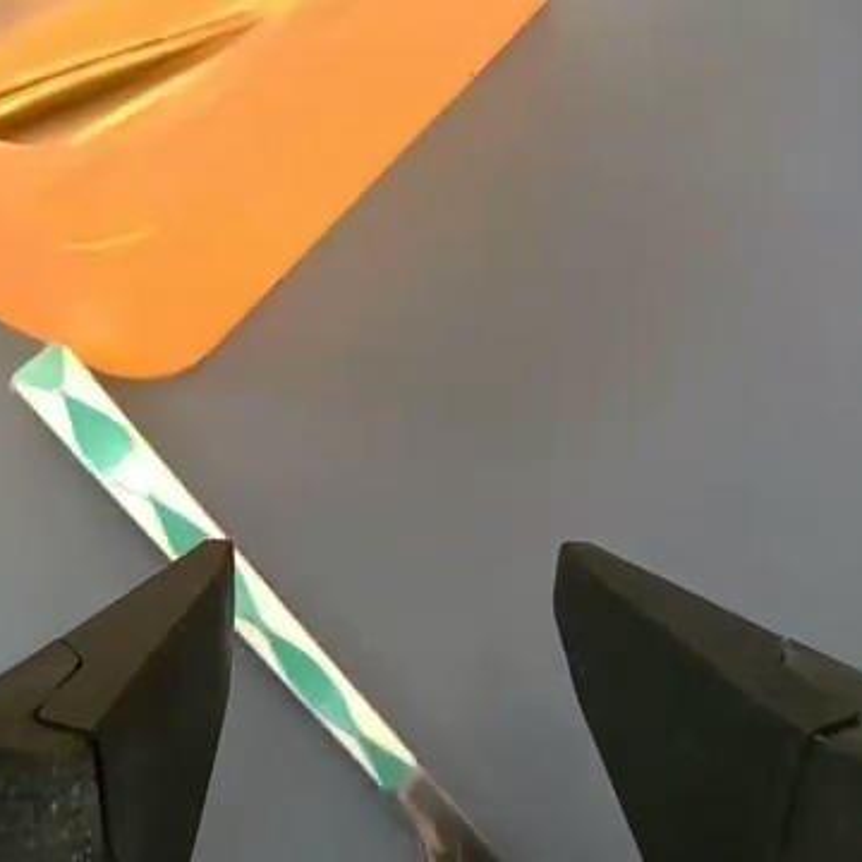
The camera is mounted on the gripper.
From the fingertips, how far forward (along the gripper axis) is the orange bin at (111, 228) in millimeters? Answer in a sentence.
For the fingertips to be even with the orange bin, the arm must advance 49 mm.

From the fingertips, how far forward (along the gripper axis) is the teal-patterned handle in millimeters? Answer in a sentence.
For the fingertips to be even with the teal-patterned handle, the arm must advance 62 mm.

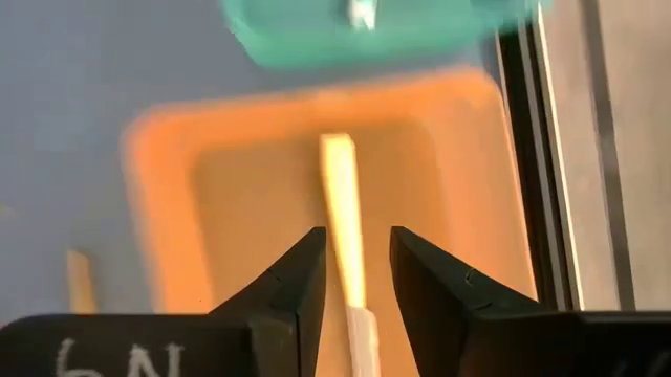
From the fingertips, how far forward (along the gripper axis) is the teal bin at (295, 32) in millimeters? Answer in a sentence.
For the fingertips to be even with the teal bin, the arm must advance 155 mm.

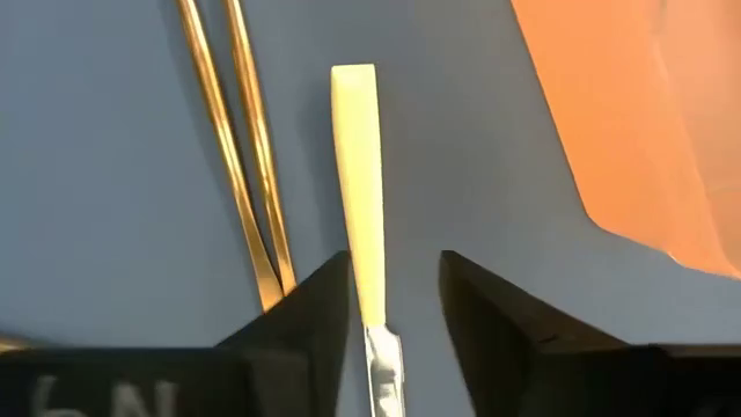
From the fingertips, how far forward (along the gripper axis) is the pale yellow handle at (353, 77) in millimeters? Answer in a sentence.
For the fingertips to be even with the pale yellow handle, the arm must advance 62 mm.

